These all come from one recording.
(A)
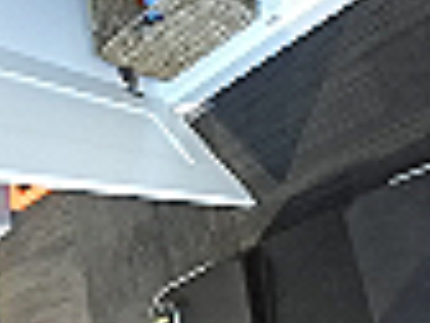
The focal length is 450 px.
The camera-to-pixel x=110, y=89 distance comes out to 103.9 centimetres.
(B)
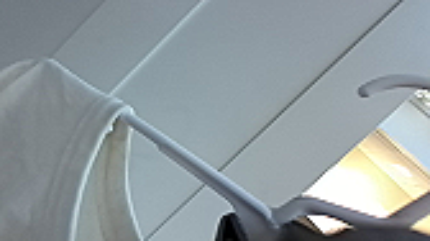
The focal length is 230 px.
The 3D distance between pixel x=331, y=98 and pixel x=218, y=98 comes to 15.7 centimetres.
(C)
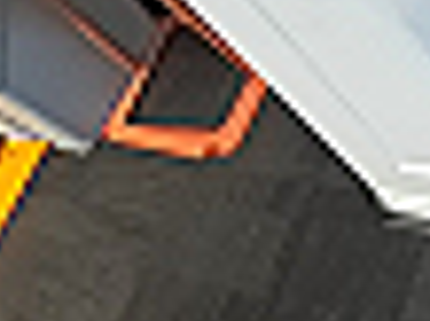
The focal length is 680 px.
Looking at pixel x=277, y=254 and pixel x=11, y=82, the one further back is pixel x=11, y=82.
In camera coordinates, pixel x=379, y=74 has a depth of 82.3 centimetres.
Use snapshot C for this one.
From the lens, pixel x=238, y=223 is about 142.8 centimetres away.
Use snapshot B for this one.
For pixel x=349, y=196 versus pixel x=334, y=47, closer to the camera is pixel x=334, y=47.
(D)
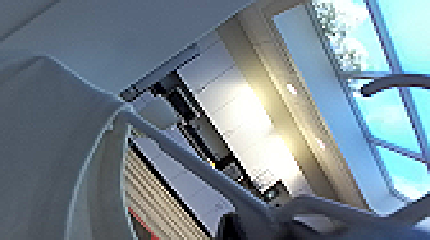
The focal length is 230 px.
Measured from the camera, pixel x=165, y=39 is 25.8 centimetres away.
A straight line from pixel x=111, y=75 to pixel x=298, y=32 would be 333.1 centimetres long.
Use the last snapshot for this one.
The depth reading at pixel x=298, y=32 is 308.6 centimetres.
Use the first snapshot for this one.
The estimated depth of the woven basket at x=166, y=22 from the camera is 94.8 centimetres.
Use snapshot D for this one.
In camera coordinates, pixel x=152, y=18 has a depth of 24.3 centimetres.
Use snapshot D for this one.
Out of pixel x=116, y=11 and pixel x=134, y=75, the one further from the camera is pixel x=134, y=75.
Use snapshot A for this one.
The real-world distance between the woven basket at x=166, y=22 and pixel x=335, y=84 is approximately 36.9 centimetres.
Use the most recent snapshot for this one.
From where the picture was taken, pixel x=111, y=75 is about 26.3 centimetres away.
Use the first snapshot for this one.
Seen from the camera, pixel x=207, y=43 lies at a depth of 103.2 centimetres.
